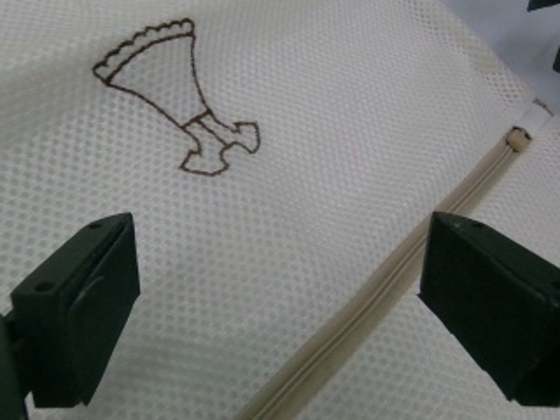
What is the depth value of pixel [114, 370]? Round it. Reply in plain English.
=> Depth: 11 cm.
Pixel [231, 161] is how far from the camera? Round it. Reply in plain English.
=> Roughly 17 cm from the viewpoint.
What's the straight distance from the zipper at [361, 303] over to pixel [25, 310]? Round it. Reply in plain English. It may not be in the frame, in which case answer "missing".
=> Somewhere around 13 cm.
